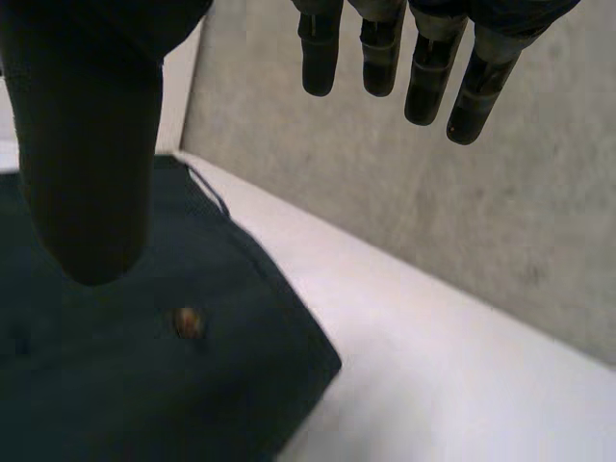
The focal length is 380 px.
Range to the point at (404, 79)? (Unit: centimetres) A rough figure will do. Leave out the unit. 60
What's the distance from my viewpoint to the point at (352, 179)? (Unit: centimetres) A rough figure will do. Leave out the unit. 68
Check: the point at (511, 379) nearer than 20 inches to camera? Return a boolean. true
